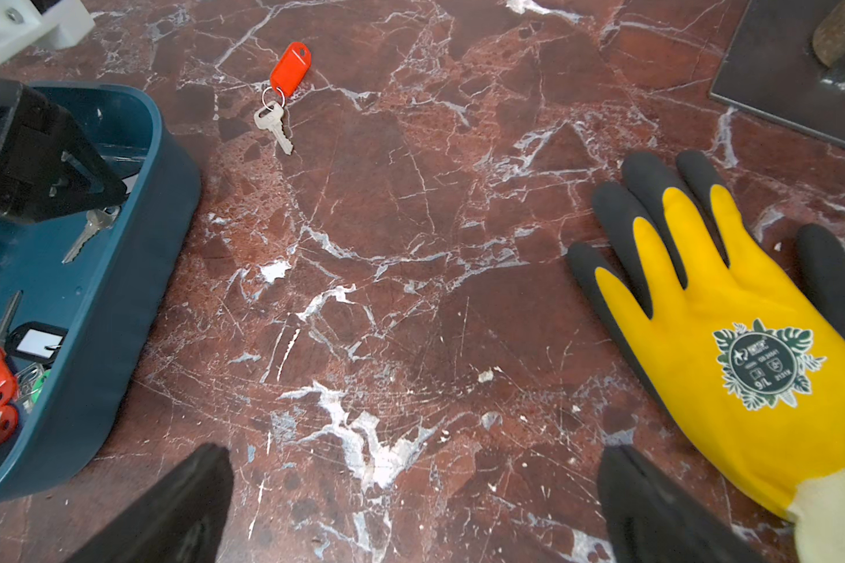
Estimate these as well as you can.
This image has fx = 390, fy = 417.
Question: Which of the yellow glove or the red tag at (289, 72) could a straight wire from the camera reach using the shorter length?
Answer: the yellow glove

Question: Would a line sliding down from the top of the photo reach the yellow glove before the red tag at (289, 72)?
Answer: no

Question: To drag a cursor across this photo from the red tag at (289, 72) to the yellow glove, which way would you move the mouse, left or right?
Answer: right

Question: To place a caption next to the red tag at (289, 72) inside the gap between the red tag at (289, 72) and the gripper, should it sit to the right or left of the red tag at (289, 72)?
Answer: right

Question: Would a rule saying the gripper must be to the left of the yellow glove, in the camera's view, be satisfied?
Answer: yes

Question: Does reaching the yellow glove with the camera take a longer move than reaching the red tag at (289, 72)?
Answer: no

